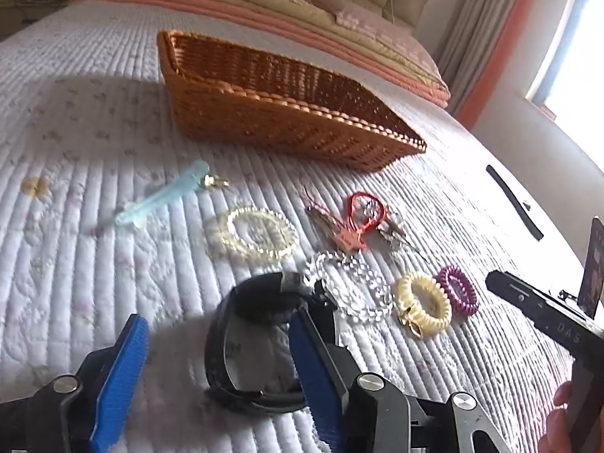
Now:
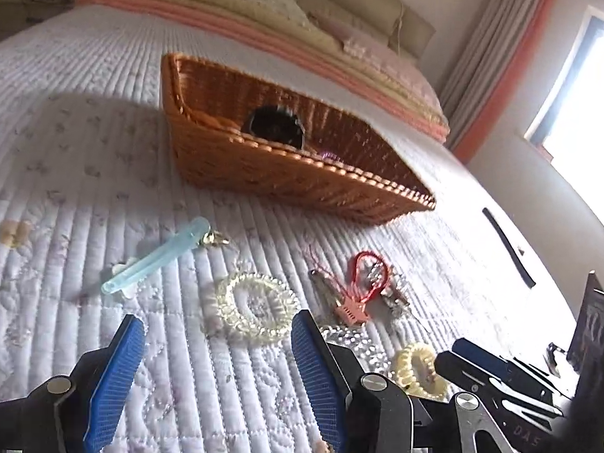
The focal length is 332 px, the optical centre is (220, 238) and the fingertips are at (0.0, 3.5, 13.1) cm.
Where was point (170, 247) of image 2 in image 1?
[175, 187]
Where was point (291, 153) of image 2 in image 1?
[278, 100]
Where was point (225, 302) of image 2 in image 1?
[227, 232]
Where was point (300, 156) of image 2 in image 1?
[287, 102]
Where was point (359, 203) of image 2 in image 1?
[351, 149]
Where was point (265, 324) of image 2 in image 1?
[264, 248]
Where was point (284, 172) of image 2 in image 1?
[275, 120]
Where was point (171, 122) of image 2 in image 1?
[169, 87]
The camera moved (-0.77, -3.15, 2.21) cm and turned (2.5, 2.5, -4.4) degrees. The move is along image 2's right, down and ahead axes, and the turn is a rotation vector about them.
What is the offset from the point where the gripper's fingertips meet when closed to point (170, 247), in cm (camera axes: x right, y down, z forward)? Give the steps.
Match in image 1: (175, 187)
Lens distortion: small
Without the rotation = (175, 187) rotated by (-2.5, -2.5, 4.4) degrees = (164, 198)
Parallax in y = 198 - 247 = -49 px
Pixels from centre = 198 - 238 = -40 px
Depth = (focal length * move down - pixels from centre * move ahead) / parallax = (332 * (-3.15) - (-40) * 2.21) / (-49) = (-1045.8 - (-88.4)) / (-49) = -957.4 / (-49) = 19.5 cm
Right of the camera = (x - centre x) * depth / focal length = (170 - 220) * 19.5 / 332 = -2.9 cm
Down from the camera = (y - centre y) * depth / focal length = (247 - 238) * 19.5 / 332 = 0.5 cm
From the fingertips = (right, down, depth) - fingertips = (-2.9, 0.5, 19.5) - (0.0, 3.5, 13.1) = (-2.9, -3.0, 6.4) cm
Would the fingertips close on that exact spot? no
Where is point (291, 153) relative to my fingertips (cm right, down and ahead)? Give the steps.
Match in image 1: (278, 100)
Lens distortion: too large to triangulate
Estimated depth: about 21.7 cm
Right of the camera: about 4.8 cm
Down from the camera: about -5.7 cm
From the fingertips = (right, down, depth) - fingertips = (4.8, -5.7, 21.7) - (0.0, 3.5, 13.1) = (4.8, -9.2, 8.6) cm
Would the fingertips close on that exact spot? no
